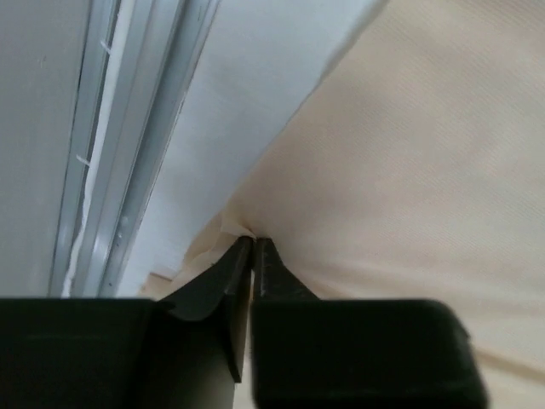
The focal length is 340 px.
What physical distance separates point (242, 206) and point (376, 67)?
0.071m

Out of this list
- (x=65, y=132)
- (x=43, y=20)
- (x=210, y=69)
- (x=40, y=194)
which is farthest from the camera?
(x=40, y=194)

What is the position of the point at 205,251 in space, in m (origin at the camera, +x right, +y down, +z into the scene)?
(-0.028, 0.021, 0.158)

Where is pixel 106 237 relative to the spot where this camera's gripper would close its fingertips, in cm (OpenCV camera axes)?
(-8.8, 0.1, 4.5)

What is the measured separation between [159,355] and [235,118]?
0.095 metres

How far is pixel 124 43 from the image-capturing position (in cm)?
15.4

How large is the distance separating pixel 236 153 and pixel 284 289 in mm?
60

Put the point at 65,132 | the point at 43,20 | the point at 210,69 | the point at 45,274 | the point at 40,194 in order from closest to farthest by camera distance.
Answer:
the point at 210,69 → the point at 43,20 → the point at 65,132 → the point at 40,194 → the point at 45,274

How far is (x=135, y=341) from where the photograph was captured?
0.032 meters

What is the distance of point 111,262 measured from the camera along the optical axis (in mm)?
211

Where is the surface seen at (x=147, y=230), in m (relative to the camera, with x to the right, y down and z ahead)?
(-0.056, 0.011, 0.158)

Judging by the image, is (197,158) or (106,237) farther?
(106,237)

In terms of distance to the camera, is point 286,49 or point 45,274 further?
point 45,274

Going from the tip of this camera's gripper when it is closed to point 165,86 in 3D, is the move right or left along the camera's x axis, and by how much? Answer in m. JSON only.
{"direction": "left", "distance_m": 0.033}

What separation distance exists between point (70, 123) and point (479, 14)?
7.80 inches

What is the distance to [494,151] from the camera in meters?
0.106

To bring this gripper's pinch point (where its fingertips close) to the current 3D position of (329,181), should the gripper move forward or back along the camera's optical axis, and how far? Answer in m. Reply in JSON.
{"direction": "back", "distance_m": 0.026}

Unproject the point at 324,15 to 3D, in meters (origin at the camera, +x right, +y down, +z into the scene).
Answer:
(0.017, -0.056, 0.097)

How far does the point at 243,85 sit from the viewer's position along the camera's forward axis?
0.370ft

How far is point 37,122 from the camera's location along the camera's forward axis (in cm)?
19.3

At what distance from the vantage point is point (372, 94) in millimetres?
105

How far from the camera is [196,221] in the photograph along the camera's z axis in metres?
0.150

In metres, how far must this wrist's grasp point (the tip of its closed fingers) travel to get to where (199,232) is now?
0.026

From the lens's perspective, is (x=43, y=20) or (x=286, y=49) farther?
(x=43, y=20)

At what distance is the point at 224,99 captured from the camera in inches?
4.59

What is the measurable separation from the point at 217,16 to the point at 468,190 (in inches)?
3.99

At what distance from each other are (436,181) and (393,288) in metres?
0.054
